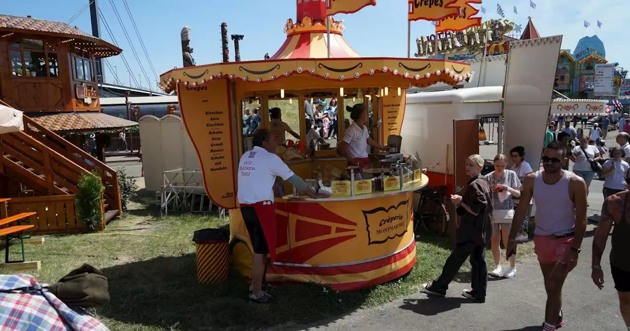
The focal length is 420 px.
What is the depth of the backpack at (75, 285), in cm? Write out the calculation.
Endpoints: (48, 287), (108, 287)
Physical span: about 31.3 cm
Span in the image = 108 - 48 = 60 px
Depth = focal length * physical span / span in the image = 420 * 31.3 / 60 = 219.1 cm
